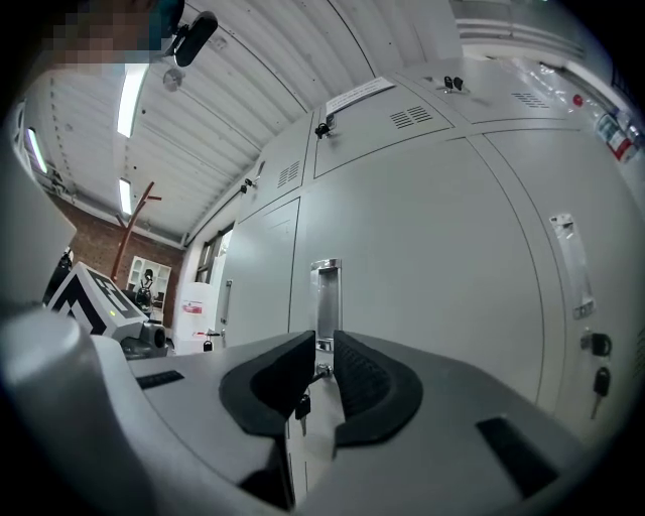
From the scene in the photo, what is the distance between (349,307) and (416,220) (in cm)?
12.3

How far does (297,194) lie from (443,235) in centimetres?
25.9

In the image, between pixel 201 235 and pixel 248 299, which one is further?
pixel 201 235

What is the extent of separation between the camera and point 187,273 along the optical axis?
2698mm

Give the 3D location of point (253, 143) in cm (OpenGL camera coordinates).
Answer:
(-83.4, 135.2, -147.9)

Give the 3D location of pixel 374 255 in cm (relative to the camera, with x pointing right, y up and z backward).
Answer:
(5.8, 0.1, -16.7)

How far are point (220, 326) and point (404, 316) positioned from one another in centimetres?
40.1

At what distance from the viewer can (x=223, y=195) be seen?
6.839 feet

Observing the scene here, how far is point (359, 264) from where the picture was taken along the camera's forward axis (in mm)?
174

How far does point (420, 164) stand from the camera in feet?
0.54

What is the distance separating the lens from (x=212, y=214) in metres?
2.42

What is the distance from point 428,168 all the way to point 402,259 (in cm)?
12.7

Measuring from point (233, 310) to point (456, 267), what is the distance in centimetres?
38.7

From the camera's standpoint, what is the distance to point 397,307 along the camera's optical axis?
136 mm

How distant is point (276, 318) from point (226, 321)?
0.603 ft

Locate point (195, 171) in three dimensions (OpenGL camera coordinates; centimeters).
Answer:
(-188.6, 124.7, -166.7)

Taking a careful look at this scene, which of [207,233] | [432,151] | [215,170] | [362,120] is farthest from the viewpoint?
[207,233]

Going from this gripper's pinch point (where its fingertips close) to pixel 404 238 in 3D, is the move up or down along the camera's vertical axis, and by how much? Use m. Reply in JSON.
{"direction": "up", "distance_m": 0.073}

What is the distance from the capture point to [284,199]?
1.025 feet

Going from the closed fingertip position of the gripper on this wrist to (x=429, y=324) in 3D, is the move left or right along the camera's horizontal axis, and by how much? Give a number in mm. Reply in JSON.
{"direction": "right", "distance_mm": 104}

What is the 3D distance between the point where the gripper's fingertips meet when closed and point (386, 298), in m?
0.08

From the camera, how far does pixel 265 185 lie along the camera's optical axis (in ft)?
1.31

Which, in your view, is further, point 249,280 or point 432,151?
point 249,280

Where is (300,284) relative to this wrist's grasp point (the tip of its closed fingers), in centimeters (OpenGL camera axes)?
(-2.5, 1.3, -10.7)

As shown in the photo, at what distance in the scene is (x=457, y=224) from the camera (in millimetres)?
124

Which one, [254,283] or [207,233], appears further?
[207,233]

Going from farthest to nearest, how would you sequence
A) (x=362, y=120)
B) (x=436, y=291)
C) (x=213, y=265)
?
(x=213, y=265)
(x=362, y=120)
(x=436, y=291)
